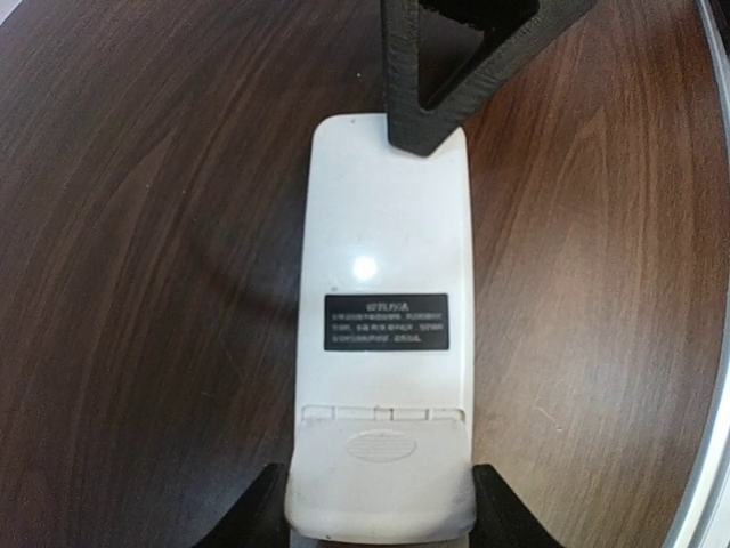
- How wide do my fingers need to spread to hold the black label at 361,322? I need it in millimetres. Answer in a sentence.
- The black label at 361,322 is roughly 16 millimetres across.
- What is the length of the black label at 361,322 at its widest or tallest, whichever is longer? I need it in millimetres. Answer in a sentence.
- The longest side of the black label at 361,322 is approximately 36 millimetres.
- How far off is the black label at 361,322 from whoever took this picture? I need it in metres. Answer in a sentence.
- Relative to the camera, the black label at 361,322 sits at a depth of 0.112 metres.
